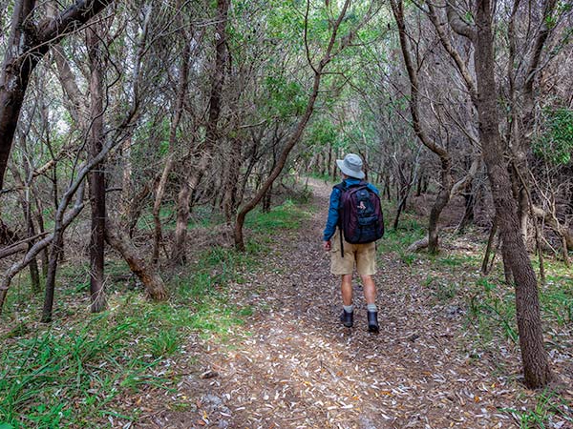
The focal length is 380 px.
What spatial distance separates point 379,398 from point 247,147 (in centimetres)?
780

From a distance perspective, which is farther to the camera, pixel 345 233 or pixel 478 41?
pixel 345 233

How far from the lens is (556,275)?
20.5ft

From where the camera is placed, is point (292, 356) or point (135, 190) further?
point (135, 190)

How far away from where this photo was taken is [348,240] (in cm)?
434

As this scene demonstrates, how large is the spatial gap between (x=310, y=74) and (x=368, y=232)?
6.84 meters

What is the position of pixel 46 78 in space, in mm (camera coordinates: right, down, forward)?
(-3310, -1874, 5169)

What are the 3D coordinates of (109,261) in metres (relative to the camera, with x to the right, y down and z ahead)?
(-3.49, 0.93, 7.40)

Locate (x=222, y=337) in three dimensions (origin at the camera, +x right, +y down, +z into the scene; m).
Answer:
(-0.73, 1.40, 4.27)

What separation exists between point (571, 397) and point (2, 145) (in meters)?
4.77

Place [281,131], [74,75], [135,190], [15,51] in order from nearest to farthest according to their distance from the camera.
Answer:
[15,51], [74,75], [135,190], [281,131]

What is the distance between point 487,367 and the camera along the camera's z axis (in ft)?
11.9

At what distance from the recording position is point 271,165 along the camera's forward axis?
12.6 m

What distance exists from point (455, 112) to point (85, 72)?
5990 mm

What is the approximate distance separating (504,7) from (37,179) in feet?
25.6

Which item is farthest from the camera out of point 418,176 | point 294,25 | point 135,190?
point 418,176

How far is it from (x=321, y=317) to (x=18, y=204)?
498 centimetres

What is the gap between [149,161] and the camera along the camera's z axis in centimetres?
635

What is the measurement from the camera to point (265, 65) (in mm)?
7804

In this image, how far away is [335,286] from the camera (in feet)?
20.9

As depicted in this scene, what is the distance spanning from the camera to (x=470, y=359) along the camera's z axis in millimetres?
3797

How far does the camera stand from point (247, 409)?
3164 millimetres

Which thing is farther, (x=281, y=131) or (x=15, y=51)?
(x=281, y=131)
